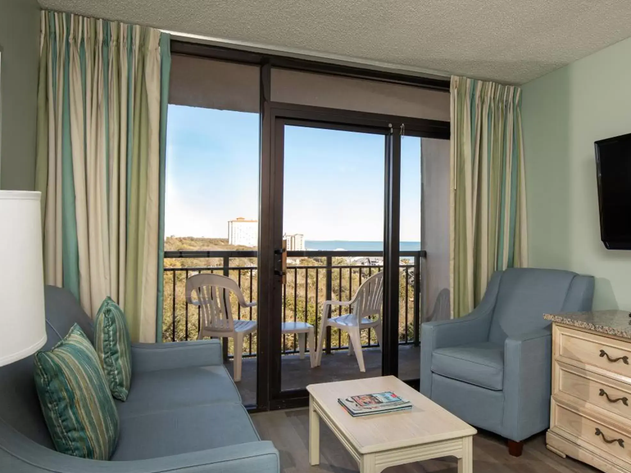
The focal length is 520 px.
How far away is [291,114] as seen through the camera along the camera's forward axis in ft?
11.8

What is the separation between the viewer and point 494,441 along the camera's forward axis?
2.93 meters

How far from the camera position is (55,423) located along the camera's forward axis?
1578mm

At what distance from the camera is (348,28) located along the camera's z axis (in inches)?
122

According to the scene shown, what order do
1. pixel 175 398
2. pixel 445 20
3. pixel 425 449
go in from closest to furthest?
1. pixel 425 449
2. pixel 175 398
3. pixel 445 20

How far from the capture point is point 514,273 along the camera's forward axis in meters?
3.60

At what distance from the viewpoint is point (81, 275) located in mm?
3116

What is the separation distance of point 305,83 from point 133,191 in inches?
54.9

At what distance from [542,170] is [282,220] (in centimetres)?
196

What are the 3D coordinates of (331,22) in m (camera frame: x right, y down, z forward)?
(0.10, -1.25, 3.04)

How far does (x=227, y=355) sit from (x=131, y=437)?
2.56m

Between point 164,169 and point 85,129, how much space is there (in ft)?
1.52

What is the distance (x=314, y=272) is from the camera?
410 centimetres

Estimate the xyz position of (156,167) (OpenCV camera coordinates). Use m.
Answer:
(-0.94, -0.42, 3.27)

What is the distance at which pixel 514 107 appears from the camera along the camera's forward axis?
3.96 meters

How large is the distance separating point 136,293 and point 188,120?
167 cm

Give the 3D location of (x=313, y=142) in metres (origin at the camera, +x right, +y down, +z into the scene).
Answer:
(-0.01, -0.67, 3.71)

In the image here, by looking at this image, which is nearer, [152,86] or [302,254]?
[152,86]

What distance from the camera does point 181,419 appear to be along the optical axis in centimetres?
214

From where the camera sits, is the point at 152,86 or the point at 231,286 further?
the point at 231,286

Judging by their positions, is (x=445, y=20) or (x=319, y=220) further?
(x=319, y=220)

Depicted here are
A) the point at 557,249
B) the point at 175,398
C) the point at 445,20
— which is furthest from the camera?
the point at 557,249

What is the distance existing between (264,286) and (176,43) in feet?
5.39
